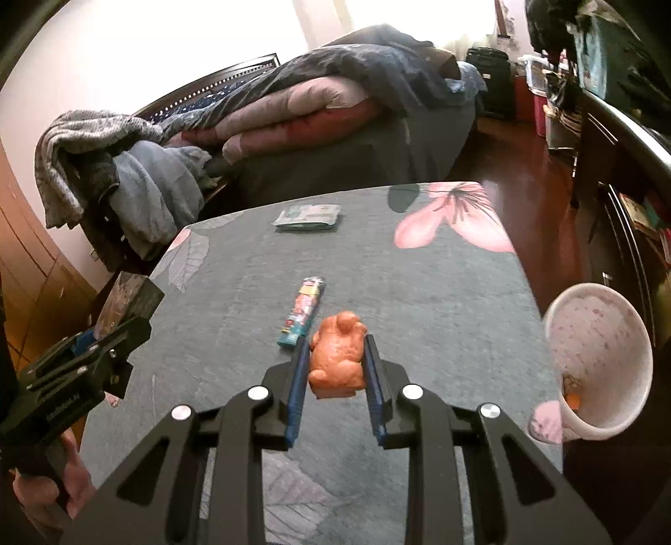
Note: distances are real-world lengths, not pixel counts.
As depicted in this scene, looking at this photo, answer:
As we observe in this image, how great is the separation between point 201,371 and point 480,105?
2224mm

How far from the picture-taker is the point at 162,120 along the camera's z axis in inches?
55.35

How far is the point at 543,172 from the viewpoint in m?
1.134

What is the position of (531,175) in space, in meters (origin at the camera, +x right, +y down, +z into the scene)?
(1.191, -0.632, 1.145)

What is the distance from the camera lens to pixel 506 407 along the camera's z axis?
0.138m

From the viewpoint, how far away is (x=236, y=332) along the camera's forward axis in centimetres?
25.4

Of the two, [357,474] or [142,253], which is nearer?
[357,474]

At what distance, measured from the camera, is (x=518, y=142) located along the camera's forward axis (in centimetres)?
143.7

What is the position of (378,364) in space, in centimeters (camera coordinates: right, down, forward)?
(1.5, 3.1, 9.0)

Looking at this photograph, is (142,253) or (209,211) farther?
(209,211)

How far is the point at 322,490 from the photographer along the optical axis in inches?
5.34

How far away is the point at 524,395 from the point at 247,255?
352 millimetres

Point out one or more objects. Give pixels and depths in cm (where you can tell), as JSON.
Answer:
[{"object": "pink-speckled bin", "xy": [598, 361]}, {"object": "leaf-print table", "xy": [420, 294], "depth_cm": 22.7}, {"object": "orange crumpled scrap", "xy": [336, 357], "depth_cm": 10.2}]

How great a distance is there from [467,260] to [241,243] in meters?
0.306

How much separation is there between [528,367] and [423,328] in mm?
97

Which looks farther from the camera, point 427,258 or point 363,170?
point 363,170

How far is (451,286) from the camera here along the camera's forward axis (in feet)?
0.728

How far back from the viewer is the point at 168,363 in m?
0.248
